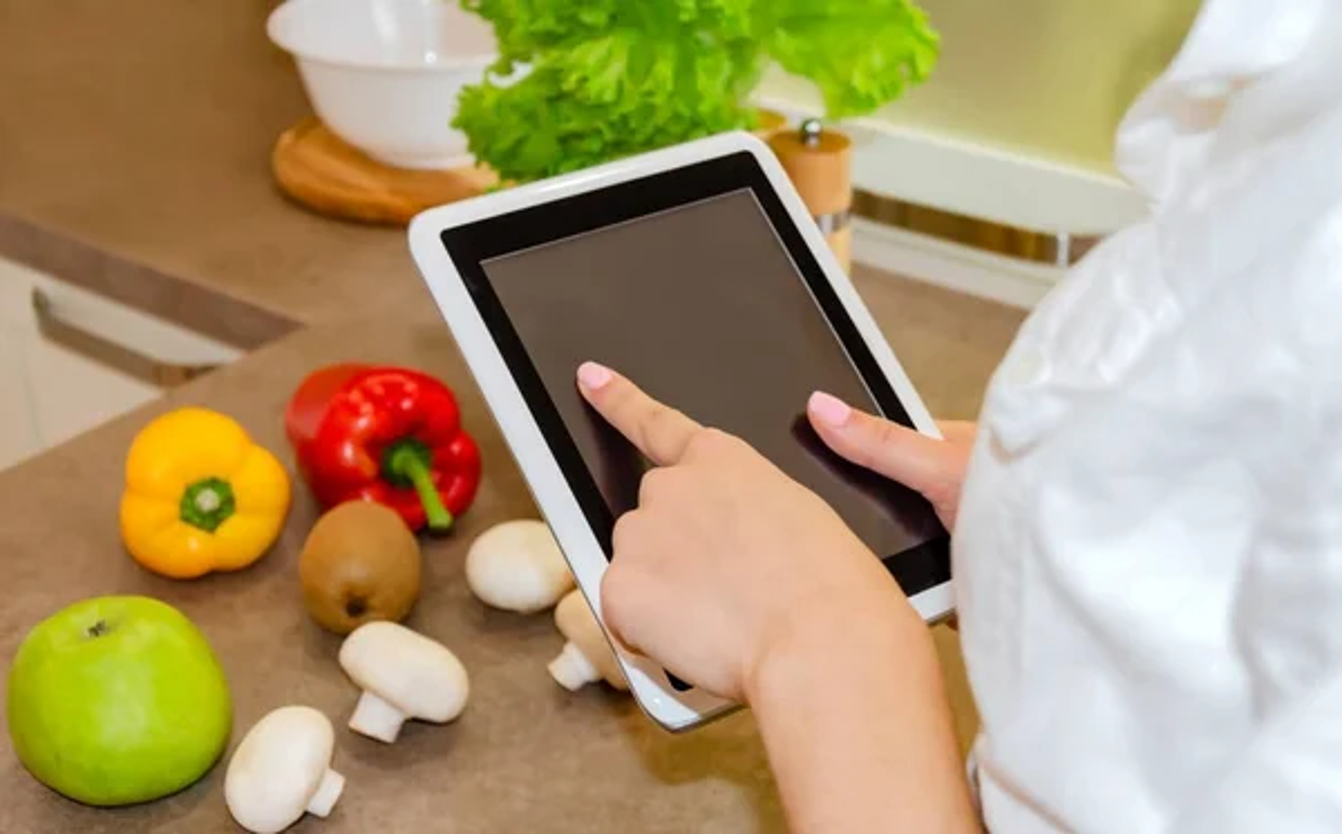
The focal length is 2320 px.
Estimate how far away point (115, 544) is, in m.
1.028
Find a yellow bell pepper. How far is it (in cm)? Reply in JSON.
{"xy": [200, 495], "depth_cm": 99.4}
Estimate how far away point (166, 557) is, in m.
0.994
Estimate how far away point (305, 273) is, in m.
1.262
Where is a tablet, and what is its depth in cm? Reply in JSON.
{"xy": [683, 338], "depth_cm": 90.5}
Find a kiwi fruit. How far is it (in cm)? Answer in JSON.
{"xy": [358, 566], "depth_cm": 94.7}
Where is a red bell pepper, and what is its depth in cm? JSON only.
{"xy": [383, 441], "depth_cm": 103.9}
